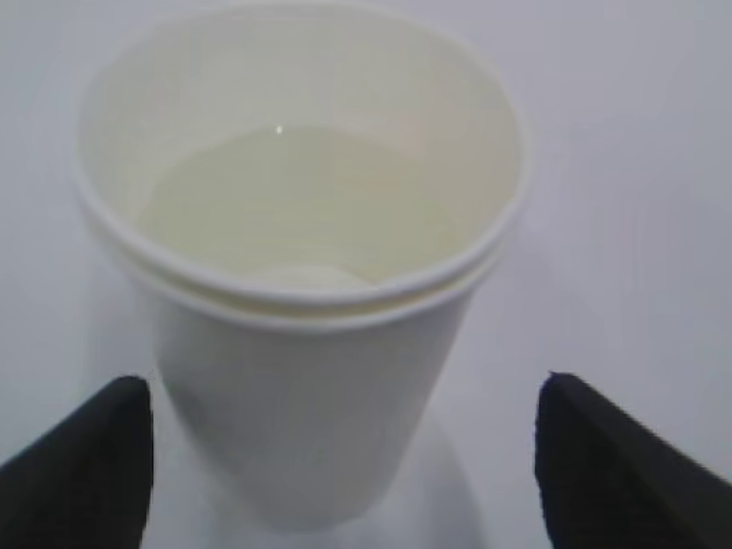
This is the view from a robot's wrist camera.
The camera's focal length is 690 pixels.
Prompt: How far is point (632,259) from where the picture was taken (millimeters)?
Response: 203mm or so.

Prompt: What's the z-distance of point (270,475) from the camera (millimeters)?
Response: That's 148mm.

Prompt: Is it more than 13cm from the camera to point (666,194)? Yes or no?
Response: yes

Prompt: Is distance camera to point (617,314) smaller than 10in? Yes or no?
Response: yes

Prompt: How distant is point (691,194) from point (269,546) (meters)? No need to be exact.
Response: Around 0.17m, point to point.

